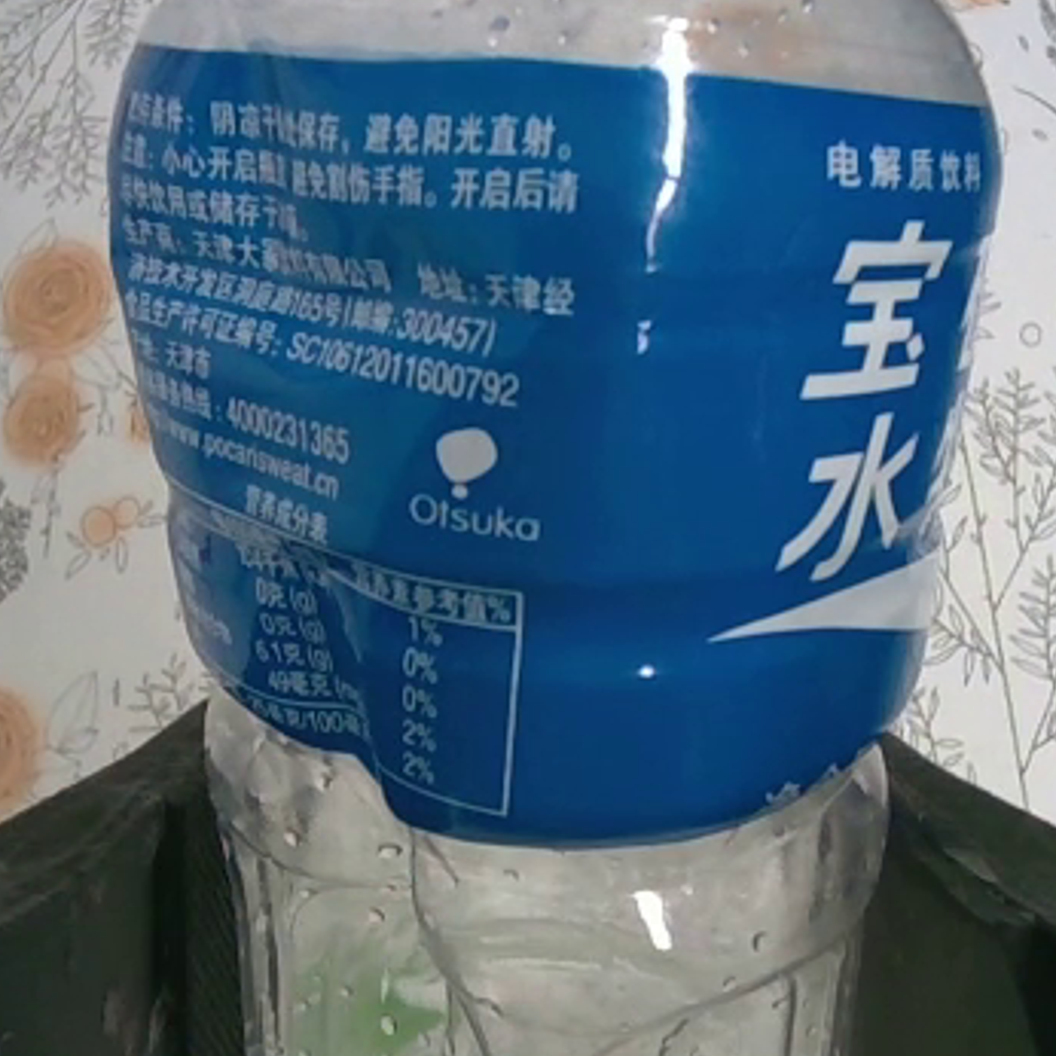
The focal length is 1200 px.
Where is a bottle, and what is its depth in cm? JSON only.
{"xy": [556, 172], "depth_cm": 5.9}
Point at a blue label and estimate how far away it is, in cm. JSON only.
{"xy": [550, 373], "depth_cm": 6.2}
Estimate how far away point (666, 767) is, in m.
0.071
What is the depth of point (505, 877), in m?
0.077
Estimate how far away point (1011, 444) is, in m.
0.330
